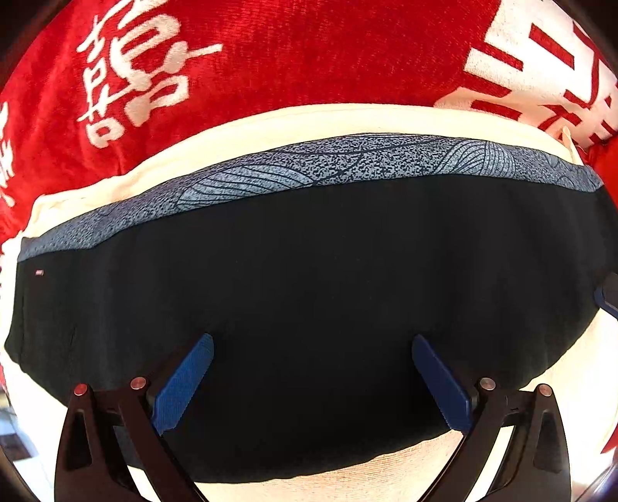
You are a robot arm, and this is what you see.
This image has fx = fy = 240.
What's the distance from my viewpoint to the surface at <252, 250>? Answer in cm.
12.8

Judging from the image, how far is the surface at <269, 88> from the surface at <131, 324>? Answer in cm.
19.7

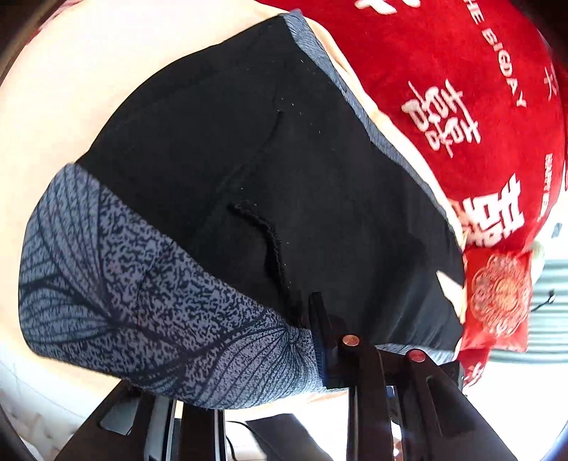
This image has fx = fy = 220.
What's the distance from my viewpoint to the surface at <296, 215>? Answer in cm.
13.7

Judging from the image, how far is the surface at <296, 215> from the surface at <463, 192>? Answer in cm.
56.9

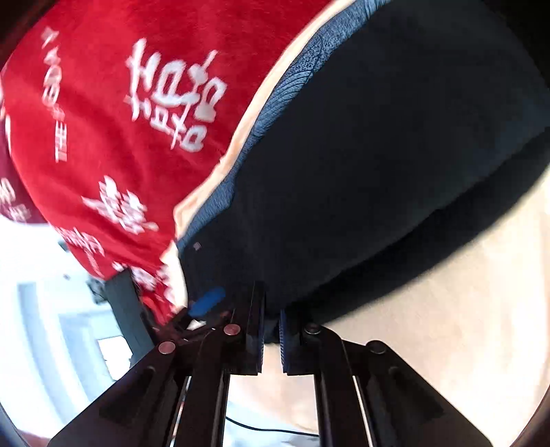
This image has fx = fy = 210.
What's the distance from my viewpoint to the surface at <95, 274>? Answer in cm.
106.1

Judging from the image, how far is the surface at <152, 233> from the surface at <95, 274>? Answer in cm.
106.6

